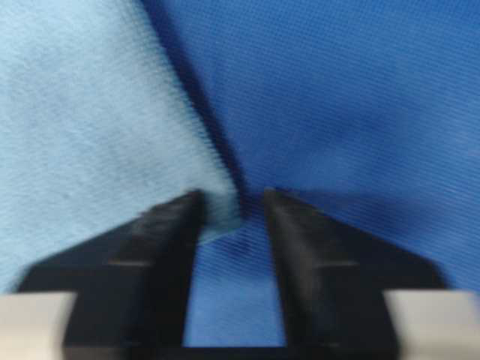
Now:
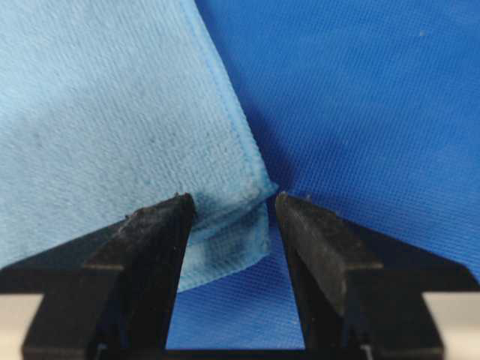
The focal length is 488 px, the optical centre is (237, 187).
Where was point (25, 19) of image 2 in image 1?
out of view
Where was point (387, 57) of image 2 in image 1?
out of view
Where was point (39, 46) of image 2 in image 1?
out of view
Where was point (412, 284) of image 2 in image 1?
on the gripper
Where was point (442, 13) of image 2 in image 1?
out of view
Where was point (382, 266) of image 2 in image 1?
on the gripper
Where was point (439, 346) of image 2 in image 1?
on the gripper
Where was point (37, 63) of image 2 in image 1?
out of view
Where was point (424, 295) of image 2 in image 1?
on the gripper
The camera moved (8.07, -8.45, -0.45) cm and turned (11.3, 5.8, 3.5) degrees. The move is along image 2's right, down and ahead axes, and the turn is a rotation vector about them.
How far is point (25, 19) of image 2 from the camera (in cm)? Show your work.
In image 1: out of view, so can't triangulate
Depth by eye ≈ 17.7 cm
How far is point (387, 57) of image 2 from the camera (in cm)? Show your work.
In image 1: out of view, so can't triangulate
Depth by eye ≈ 18.3 cm
